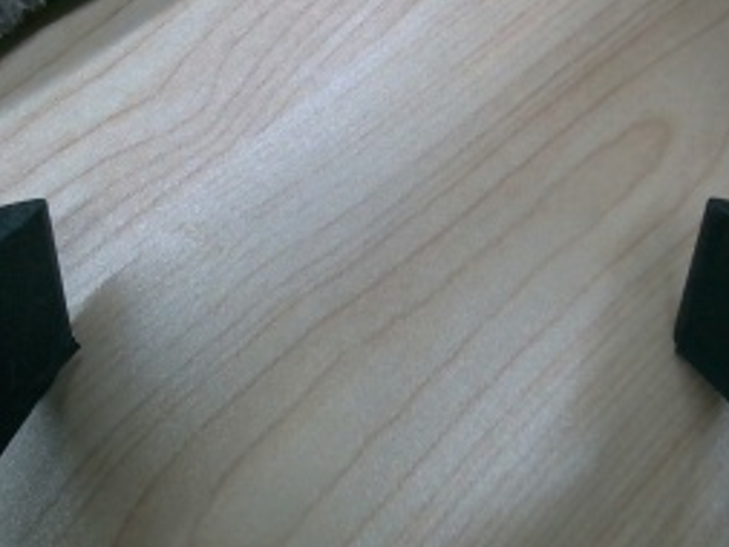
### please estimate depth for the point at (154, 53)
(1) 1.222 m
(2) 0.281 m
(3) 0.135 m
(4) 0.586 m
3

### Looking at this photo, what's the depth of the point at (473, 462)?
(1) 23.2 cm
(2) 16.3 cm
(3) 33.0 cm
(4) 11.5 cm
4

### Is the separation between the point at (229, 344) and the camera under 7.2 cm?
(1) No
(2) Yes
1

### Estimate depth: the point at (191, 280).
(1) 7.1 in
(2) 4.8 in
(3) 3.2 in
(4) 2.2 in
2

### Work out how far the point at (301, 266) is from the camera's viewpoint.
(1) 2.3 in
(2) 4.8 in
2

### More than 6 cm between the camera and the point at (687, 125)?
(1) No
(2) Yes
2

